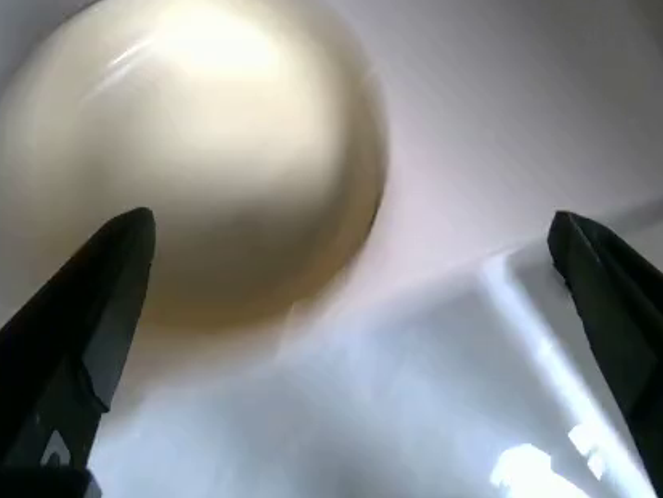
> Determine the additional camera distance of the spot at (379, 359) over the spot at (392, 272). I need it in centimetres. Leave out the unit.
10.0
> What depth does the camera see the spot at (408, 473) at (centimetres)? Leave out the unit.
60.4
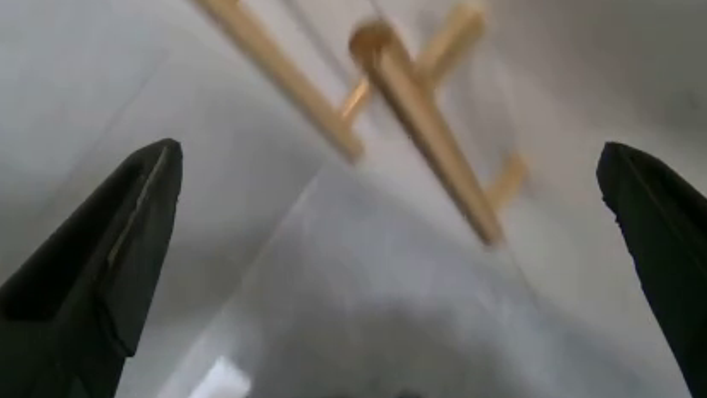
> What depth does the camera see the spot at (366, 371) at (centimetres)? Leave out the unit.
84.6
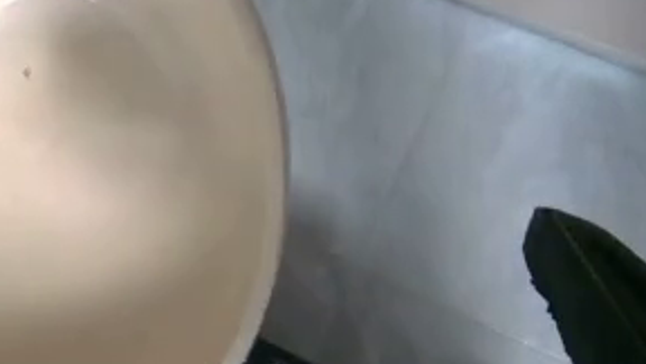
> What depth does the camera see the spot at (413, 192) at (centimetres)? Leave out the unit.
75.7
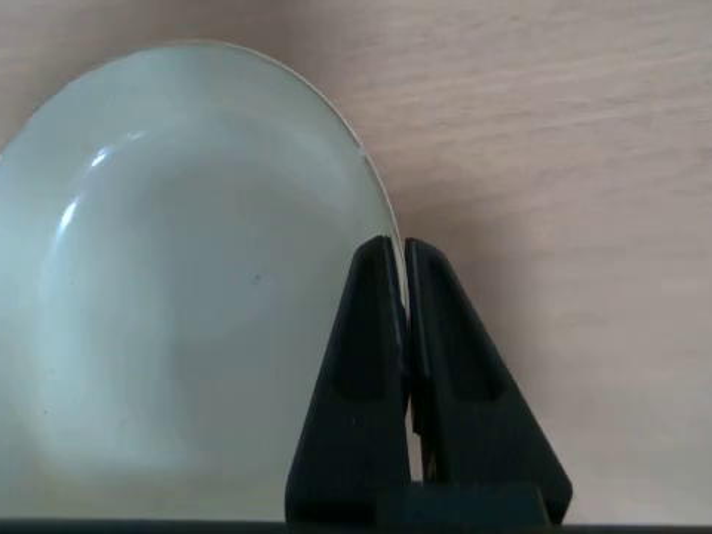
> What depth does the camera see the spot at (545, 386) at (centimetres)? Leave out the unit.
14.7
